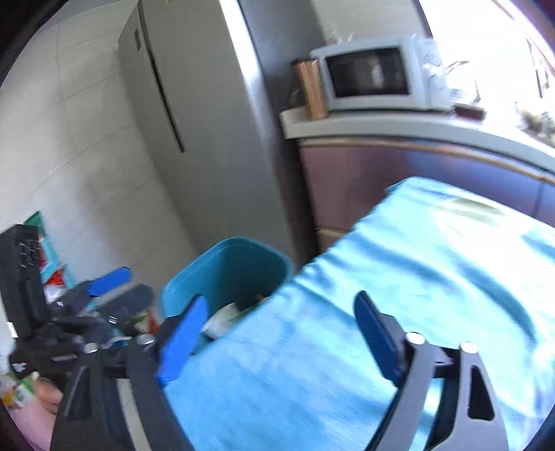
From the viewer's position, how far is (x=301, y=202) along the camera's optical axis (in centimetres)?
74.4

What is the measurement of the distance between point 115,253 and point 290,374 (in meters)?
1.36

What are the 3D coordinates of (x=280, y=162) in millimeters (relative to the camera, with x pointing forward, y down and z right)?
(626, -239, 4)

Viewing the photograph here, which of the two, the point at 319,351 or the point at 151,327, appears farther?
the point at 151,327

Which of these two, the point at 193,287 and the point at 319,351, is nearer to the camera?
the point at 319,351

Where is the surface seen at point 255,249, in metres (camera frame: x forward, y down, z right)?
(0.376, 0.016, -0.042)

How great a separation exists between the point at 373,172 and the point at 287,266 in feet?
1.27

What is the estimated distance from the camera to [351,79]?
1.724 feet

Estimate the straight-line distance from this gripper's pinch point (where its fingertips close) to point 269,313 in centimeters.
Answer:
6.6

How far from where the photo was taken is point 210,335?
365 mm

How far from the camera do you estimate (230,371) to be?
14.8 centimetres

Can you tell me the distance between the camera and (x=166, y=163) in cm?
100.1

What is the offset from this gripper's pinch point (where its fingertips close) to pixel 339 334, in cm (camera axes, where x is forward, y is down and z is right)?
(2.3, 3.8, 4.6)

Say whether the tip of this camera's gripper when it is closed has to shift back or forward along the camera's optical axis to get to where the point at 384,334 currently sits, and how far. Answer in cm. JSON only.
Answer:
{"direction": "back", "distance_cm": 5.8}

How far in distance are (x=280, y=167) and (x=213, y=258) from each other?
0.37 m

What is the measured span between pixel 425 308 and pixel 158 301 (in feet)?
5.22

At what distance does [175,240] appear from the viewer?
1.36 meters

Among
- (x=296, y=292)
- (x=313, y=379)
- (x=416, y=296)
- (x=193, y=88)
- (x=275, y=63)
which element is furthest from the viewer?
(x=193, y=88)

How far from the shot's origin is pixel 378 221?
244 mm

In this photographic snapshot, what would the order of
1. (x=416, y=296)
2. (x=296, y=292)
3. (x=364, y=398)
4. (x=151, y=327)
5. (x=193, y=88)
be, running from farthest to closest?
1. (x=151, y=327)
2. (x=193, y=88)
3. (x=296, y=292)
4. (x=416, y=296)
5. (x=364, y=398)

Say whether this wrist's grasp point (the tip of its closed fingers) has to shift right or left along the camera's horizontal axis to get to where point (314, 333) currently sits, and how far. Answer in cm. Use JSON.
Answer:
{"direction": "right", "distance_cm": 2.8}

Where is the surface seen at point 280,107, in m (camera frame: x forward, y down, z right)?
(0.567, -0.411, 0.005)

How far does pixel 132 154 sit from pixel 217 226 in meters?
0.73

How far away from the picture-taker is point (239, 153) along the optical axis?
642mm

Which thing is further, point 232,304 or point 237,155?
point 237,155

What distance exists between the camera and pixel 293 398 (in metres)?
0.12

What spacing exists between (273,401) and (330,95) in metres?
0.81
